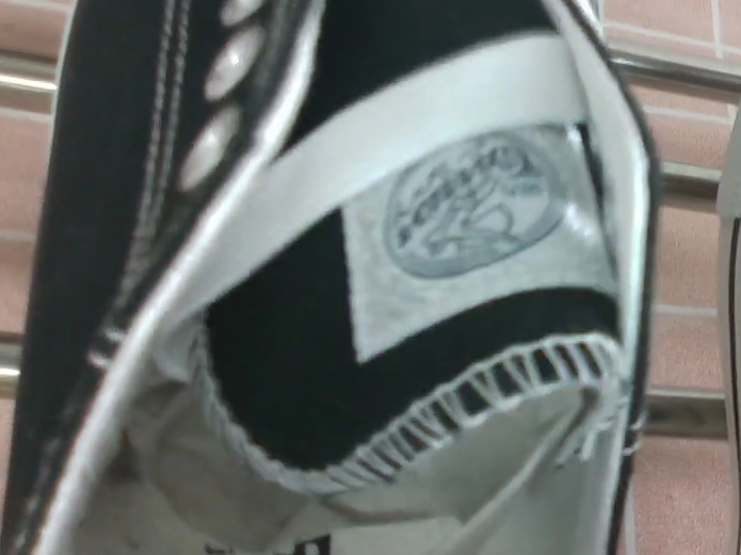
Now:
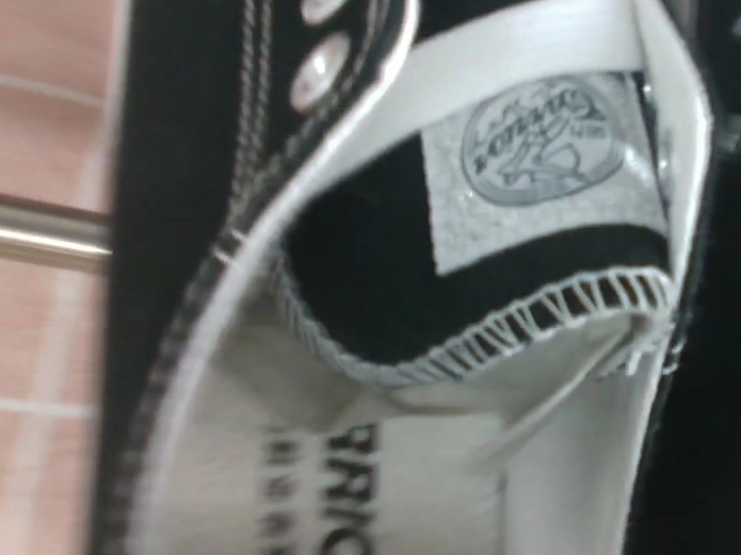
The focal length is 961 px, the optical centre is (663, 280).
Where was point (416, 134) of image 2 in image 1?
[336, 210]
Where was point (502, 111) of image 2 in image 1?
[428, 176]
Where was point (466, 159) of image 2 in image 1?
[389, 232]
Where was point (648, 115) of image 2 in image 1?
[595, 167]
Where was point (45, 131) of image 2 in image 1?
out of view
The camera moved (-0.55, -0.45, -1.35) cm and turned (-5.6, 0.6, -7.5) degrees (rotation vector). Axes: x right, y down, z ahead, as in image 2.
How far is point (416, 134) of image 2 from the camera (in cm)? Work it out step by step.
In image 1: (336, 210)
Lens distortion: small
Corrected for the turn = (336, 210) rotated by (5.6, -0.6, 7.5) degrees = (338, 71)
Parallax in x = 338 - 416 = -78 px
Pixels from centre = 338 - 663 = -325 px
Depth = (focal length * move right - pixels from centre * move ahead) / parallax = (961 * (-0.55) - (-325) * (-1.35)) / (-78) = (-528.55 - 438.75) / (-78) = -967.3 / (-78) = 12.4 cm
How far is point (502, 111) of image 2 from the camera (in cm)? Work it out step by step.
In image 1: (428, 176)
Lens distortion: small
Corrected for the turn = (428, 176) rotated by (5.6, -0.6, 7.5) degrees = (435, 48)
Parallax in x = 435 - 502 = -67 px
Pixels from centre = 435 - 663 = -228 px
Depth = (focal length * move right - pixels from centre * move ahead) / parallax = (961 * (-0.55) - (-228) * (-1.35)) / (-67) = (-528.55 - 307.8) / (-67) = -836.35 / (-67) = 12.5 cm
